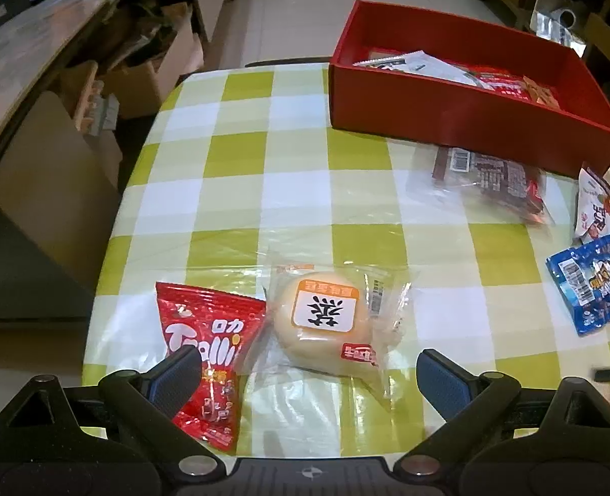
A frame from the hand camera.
Of the point at [26, 103] and the point at [282, 164], which sits deeper in the scene? Return JSON.
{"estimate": "point at [282, 164]"}

Give me the depth of the point at [481, 413]. Answer in centimetres. Return JSON.
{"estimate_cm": 7.4}

Quick one: depth of the point at [507, 134] in centimetres? Return JSON.
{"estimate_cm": 29.1}

Work out how far the point at [33, 32] is from the point at [481, 413]. Answer in centimetres. Return JSON.
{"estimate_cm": 49.2}

The point at [426, 6] and the point at [33, 32]: which is further from the camera? Return JSON.
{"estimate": "point at [426, 6]"}

If you stretched a string from the point at [282, 164] straight to the point at [507, 134], how long would it be in centimetres? Return JSON.
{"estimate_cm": 20.4}

How far from the camera would you say the point at [493, 116] is in centimetres? Return JSON.
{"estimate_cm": 28.1}

